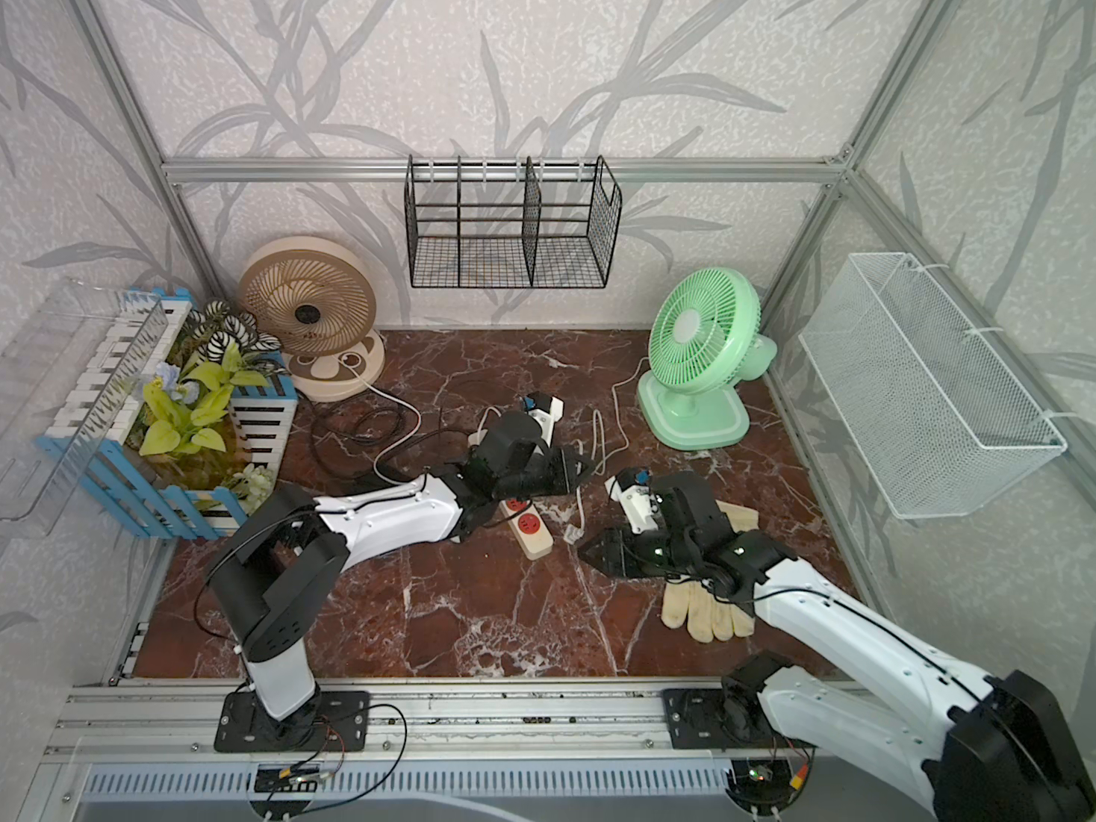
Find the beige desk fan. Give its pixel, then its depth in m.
(313, 299), 0.938 m
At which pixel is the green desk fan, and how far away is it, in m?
(708, 337), 0.857 m
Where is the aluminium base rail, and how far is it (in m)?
(472, 748), 0.737 m
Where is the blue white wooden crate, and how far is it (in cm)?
(169, 426), 75.6 cm
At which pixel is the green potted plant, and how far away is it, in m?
(197, 439), 0.751 m
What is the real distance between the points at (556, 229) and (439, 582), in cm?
69.2
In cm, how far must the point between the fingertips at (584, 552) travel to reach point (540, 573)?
10.5
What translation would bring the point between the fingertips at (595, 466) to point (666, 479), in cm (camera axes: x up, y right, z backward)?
0.4, 6.2, 12.7
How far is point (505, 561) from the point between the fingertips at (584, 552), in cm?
14.7
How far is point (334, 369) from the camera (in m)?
1.120
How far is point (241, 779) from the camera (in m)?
0.712
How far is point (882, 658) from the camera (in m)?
0.470
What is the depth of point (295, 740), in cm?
70.6
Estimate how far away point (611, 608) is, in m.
0.851
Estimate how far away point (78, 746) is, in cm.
73.4
